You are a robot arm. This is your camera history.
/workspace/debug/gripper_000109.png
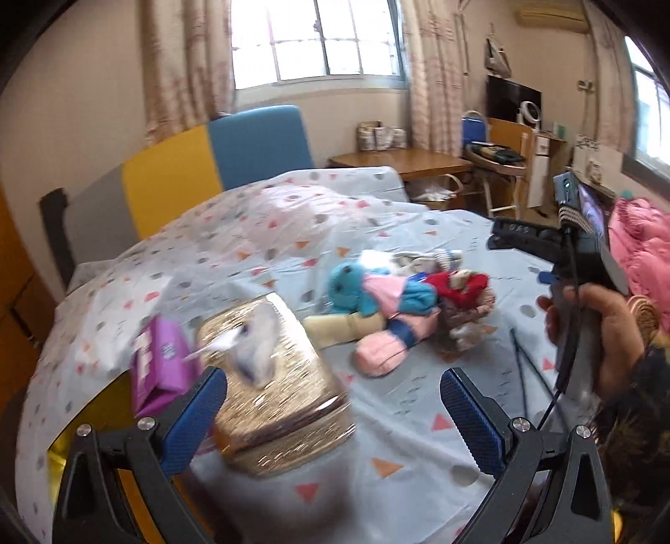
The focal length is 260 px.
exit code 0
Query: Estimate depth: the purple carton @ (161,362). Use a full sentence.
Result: The estimated depth of the purple carton @ (161,362) from the camera is 18 cm.
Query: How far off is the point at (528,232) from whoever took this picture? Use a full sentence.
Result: Along the camera's viewing axis, the point at (528,232) is 19 cm out.
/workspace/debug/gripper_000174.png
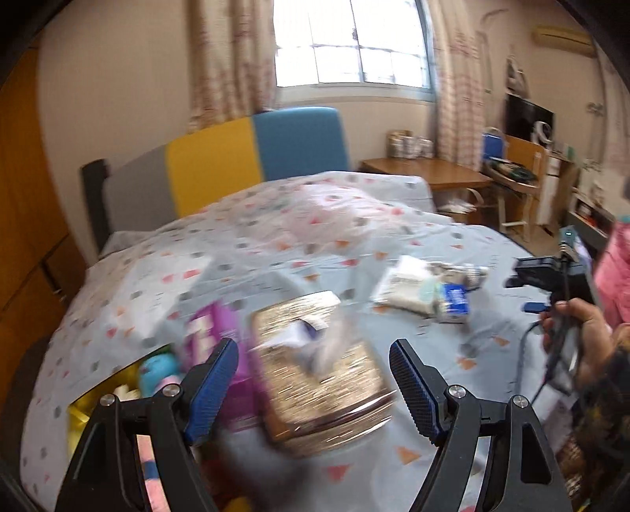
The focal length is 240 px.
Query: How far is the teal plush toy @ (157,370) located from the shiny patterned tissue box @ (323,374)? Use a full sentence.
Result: The shiny patterned tissue box @ (323,374) lies at a distance from the teal plush toy @ (157,370) of about 23 cm.
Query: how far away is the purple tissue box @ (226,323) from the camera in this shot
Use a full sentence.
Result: The distance from the camera to the purple tissue box @ (226,323) is 23 cm.
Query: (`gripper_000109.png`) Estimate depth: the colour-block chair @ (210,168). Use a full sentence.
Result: The photo places the colour-block chair @ (210,168) at a depth of 79 cm.
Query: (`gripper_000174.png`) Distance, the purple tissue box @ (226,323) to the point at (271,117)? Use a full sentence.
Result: A straight line from the purple tissue box @ (226,323) to the point at (271,117) would be 92 cm long.
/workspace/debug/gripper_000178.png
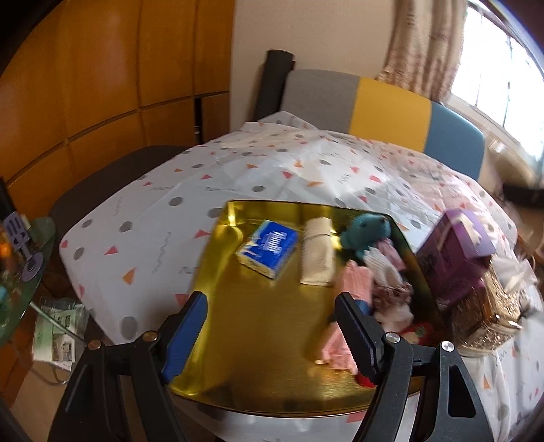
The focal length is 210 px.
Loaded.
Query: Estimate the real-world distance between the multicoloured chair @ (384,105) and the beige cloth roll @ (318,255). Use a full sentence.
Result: A straight line from the multicoloured chair @ (384,105) to the beige cloth roll @ (318,255) would be 93 cm long.
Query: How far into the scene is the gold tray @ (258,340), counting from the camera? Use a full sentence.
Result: From where the picture was taken, the gold tray @ (258,340) is about 21 cm away.
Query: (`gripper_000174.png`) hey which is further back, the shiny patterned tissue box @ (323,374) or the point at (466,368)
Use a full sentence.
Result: Of the shiny patterned tissue box @ (323,374) and the point at (466,368), the one sitting further away is the point at (466,368).
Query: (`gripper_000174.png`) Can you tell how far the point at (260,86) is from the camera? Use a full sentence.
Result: Measured from the camera, the point at (260,86) is 79 cm away.
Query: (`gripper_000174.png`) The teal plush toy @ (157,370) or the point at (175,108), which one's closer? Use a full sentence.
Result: From the camera's viewpoint, the closer of the point at (175,108) and the teal plush toy @ (157,370) is the teal plush toy @ (157,370).
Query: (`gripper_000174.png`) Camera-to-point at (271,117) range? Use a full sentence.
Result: Judging by eye, the point at (271,117) is 83 cm from the camera.
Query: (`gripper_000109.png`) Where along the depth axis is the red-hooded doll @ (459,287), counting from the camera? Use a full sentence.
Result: The red-hooded doll @ (459,287) sits 32 cm from the camera.
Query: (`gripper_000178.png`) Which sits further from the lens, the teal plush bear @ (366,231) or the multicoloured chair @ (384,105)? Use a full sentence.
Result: Of the multicoloured chair @ (384,105) and the teal plush bear @ (366,231), the more distant from the viewpoint is the multicoloured chair.
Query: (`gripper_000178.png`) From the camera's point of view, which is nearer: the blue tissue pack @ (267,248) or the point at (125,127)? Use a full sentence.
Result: For the blue tissue pack @ (267,248) versus the point at (125,127), closer to the camera is the blue tissue pack @ (267,248).
